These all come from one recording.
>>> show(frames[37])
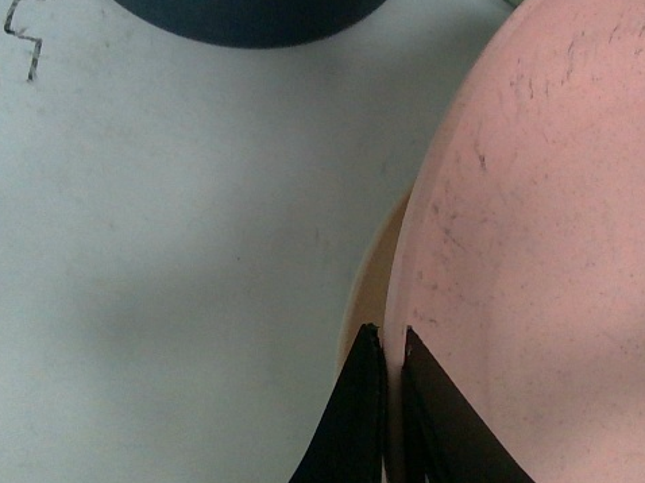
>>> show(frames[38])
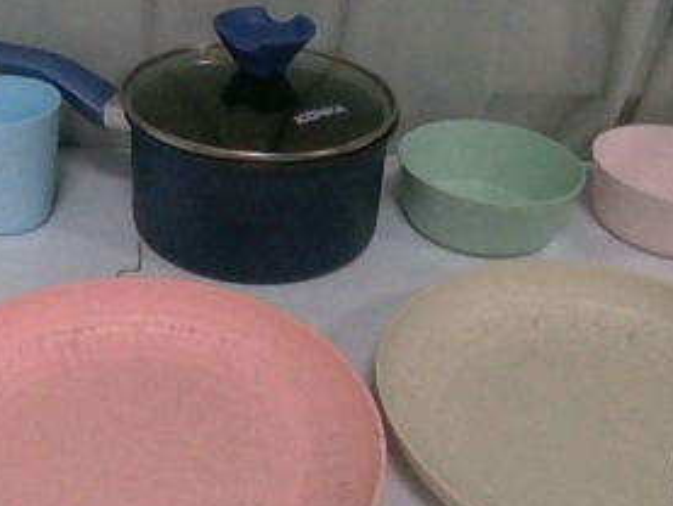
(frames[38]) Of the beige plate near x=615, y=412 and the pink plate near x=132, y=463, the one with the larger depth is the beige plate.
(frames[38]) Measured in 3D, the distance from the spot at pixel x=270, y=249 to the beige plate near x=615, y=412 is 20.2cm.
